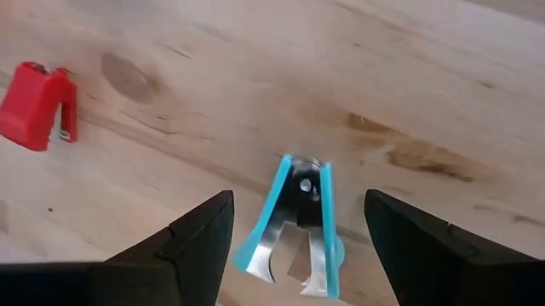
> Counting everything to the gripper's right as seen by the camera, is the red stapler at (x=37, y=104) one of the things counted?
no
> The teal plastic staple remover at (x=300, y=201) is not as close as the red stapler at (x=37, y=104) to which side edge of the photo, left or right?
left
> Reading the photo row by row from the bottom, which of the red stapler at (x=37, y=104) or the teal plastic staple remover at (x=300, y=201) would you reach first?
the teal plastic staple remover
